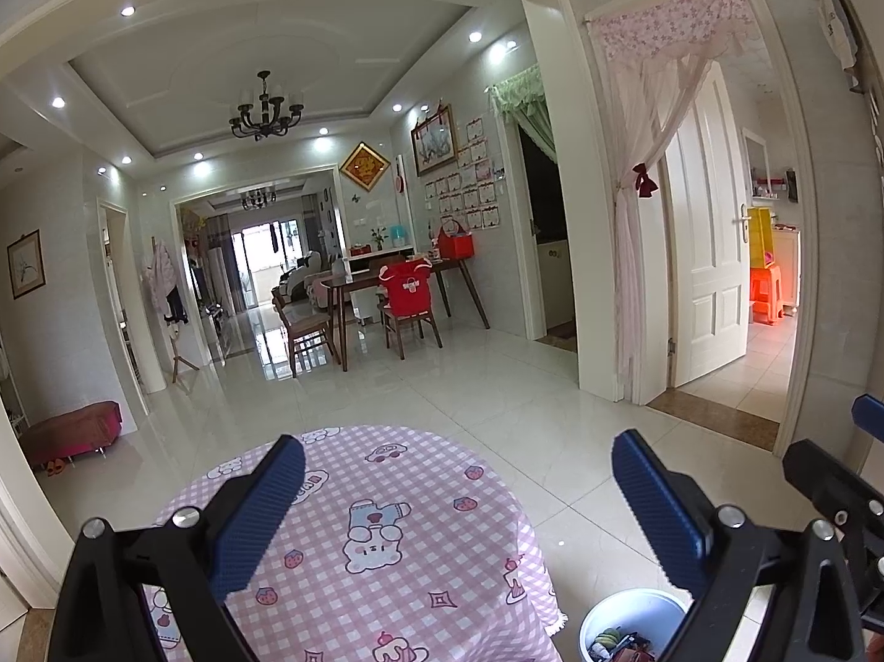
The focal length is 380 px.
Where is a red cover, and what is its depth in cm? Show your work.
Position in the image: (407, 280)
Edges: (403, 262), (413, 315)
Size in pixels = sqrt((413 - 403)^2 + (315 - 262)^2) = 54 px
True size: about 46.9 cm
Depth = focal length * true size / size in pixels = 380 * 46.9 / 54 = 330.0 cm
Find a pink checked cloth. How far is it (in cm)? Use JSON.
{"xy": [399, 592], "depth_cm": 31.3}
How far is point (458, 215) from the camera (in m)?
3.82
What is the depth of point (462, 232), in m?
3.84
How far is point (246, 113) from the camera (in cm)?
250.3
